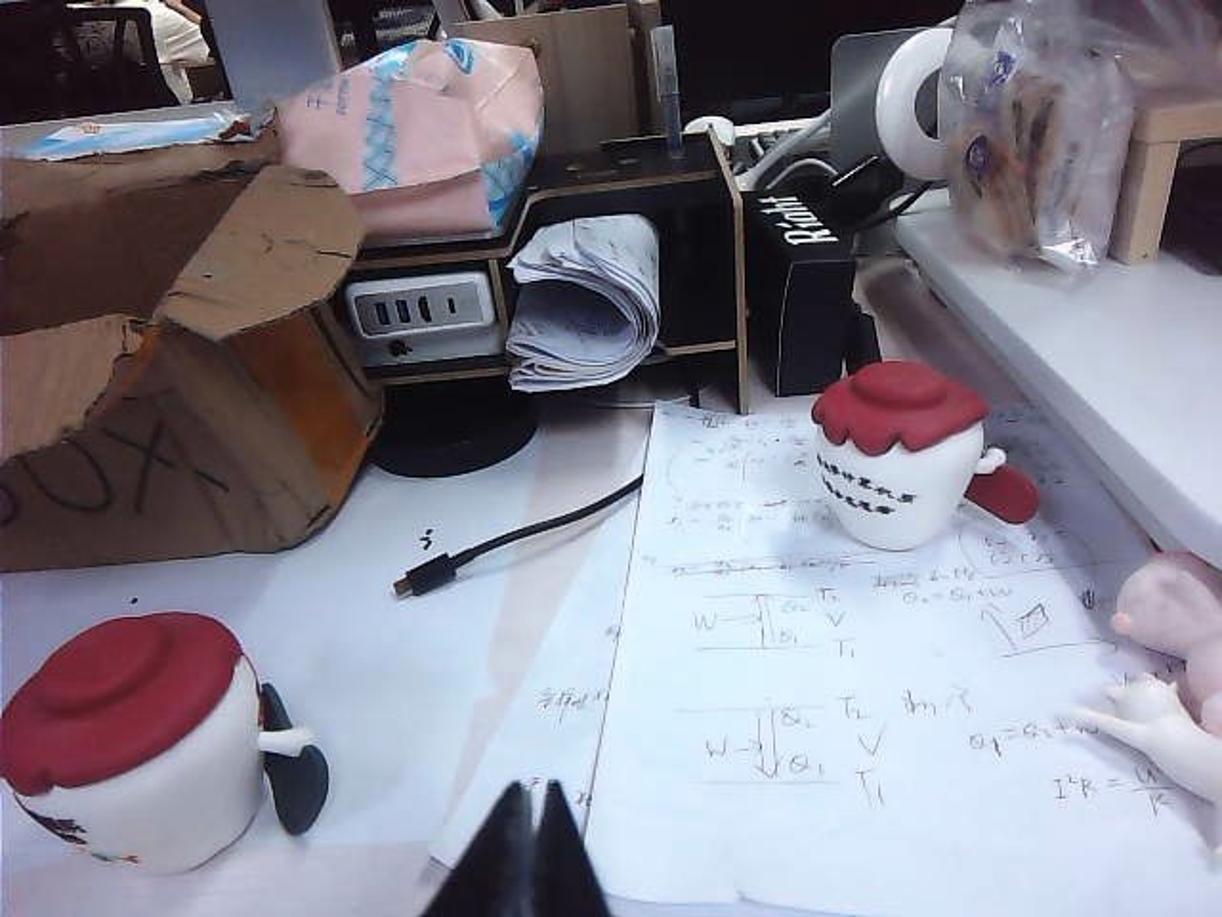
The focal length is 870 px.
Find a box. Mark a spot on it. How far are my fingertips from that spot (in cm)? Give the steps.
Where the fingertips would meet: at (540, 794), depth ≈ 9.6 cm
Box: at (191, 430), depth ≈ 36.5 cm
Forward = object depth − fingertip depth = 36.5 − 9.6 = 26.9 cm
Right of the fingertips ≈ -17.1 cm
Down from the fingertips ≈ -4.8 cm
Distance = √(forward² + right² + down²) = √(26.9² + (-17.1)² + (-4.8)²) = 32.2 cm
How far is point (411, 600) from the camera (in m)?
0.37
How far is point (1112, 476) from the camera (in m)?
0.34
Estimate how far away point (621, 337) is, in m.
0.45
